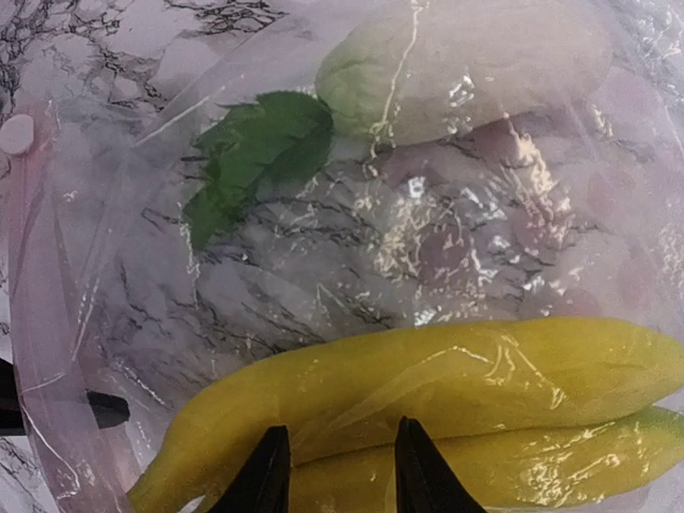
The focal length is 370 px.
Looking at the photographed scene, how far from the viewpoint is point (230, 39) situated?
151mm

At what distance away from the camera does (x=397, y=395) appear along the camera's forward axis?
0.102 metres

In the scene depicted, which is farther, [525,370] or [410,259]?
[410,259]

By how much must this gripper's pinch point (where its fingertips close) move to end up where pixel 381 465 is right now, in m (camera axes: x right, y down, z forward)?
(0.013, 0.016, 0.010)

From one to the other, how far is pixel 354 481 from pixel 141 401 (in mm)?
96

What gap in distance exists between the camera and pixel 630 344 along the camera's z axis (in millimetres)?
103

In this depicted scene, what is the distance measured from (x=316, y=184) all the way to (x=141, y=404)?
0.120m

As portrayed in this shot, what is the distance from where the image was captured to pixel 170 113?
5.89 inches

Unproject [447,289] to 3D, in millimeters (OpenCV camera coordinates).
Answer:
(42, 13, 132)

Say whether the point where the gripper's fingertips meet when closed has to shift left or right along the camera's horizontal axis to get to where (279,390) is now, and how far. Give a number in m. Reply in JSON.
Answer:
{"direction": "left", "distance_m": 0.019}

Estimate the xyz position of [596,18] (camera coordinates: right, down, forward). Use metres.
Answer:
(0.146, -0.130, 0.138)

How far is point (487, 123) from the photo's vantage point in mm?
135

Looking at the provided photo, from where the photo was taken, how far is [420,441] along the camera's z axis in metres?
0.079

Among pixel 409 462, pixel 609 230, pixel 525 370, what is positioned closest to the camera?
pixel 409 462

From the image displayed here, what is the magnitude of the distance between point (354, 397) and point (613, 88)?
185 mm

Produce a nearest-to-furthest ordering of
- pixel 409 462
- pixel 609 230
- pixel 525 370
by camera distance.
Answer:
pixel 409 462 < pixel 525 370 < pixel 609 230

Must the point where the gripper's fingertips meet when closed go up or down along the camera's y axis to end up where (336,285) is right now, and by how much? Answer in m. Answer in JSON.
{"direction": "up", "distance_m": 0.039}

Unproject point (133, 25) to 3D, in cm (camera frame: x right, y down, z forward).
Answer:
(-11.4, -12.9, 15.9)

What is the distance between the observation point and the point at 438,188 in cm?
13.6

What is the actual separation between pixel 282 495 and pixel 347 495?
1.36 inches

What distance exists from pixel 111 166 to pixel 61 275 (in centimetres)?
5.9

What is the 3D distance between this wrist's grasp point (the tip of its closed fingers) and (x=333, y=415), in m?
0.009

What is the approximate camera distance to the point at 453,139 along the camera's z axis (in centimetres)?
13.8

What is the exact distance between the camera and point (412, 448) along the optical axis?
0.254 ft

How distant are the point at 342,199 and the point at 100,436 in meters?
0.158

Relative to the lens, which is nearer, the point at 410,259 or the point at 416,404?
the point at 416,404

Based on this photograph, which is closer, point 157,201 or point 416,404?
point 416,404
